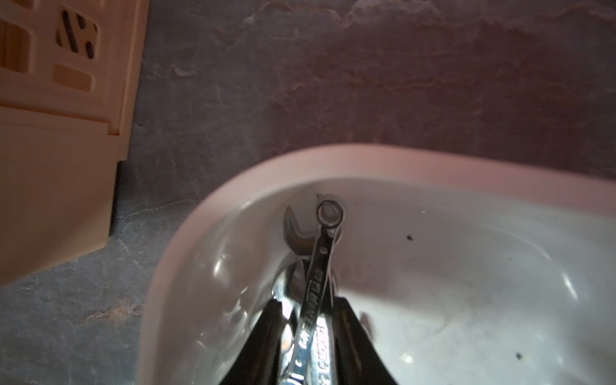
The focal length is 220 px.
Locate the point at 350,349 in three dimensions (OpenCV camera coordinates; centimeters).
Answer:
(1.5, 4.7, 6.7)

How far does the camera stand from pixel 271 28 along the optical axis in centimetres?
10.7

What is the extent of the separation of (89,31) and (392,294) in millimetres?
187

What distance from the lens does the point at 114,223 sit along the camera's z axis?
132mm

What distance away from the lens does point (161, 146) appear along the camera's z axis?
12.2 cm

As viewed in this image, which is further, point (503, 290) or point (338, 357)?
point (503, 290)

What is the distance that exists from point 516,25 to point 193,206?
17.2cm

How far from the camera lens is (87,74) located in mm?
104

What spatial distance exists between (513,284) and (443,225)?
40 mm

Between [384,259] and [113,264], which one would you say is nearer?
[384,259]

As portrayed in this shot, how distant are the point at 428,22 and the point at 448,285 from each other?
0.11m

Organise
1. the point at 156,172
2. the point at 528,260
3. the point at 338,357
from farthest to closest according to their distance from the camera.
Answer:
the point at 156,172, the point at 528,260, the point at 338,357

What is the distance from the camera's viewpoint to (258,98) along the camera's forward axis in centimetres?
11.1

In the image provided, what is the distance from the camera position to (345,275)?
11.1cm

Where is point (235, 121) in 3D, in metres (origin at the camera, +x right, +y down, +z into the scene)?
(-0.036, -0.033, 0.114)

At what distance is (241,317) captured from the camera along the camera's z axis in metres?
0.11

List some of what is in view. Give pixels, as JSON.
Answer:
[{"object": "wrench", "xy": [321, 263]}]

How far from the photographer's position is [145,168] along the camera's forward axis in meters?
0.12
